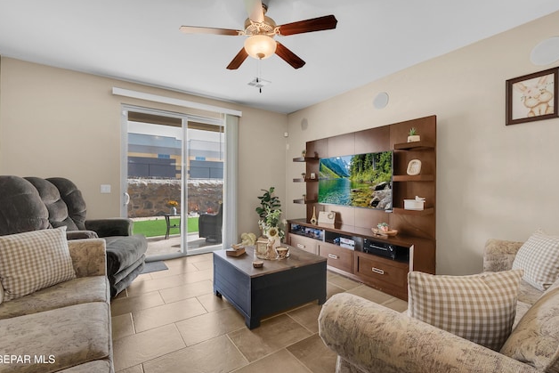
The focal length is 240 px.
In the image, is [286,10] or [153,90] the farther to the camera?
[153,90]

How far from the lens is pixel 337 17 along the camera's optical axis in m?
2.11

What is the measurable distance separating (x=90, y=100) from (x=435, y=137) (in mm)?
4270

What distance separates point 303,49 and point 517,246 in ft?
8.61

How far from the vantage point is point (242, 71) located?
10.2ft

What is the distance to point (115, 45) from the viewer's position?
2.55 meters

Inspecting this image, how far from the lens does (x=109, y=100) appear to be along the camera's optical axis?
334 cm

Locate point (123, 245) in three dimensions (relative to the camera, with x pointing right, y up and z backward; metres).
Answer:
(-1.60, -0.60, -2.50)

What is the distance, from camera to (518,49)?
87.0 inches

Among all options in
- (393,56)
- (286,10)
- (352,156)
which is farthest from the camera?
(352,156)

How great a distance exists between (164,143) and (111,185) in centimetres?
95

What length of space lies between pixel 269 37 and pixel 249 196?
123 inches

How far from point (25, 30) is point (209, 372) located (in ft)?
11.1

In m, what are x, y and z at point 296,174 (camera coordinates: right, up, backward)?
(0.33, 0.23, -4.76)

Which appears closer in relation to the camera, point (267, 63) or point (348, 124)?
point (267, 63)

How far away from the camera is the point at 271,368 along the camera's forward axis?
5.14 feet

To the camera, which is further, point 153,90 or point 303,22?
point 153,90

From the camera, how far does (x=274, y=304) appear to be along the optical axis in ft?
6.83

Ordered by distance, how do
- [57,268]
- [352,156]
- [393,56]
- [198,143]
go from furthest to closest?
1. [198,143]
2. [352,156]
3. [393,56]
4. [57,268]

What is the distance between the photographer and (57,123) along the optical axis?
3.06 m

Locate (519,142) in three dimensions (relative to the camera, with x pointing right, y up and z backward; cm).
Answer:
(215, 39, -221)

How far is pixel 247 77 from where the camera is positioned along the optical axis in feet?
10.9

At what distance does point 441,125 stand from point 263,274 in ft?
8.16
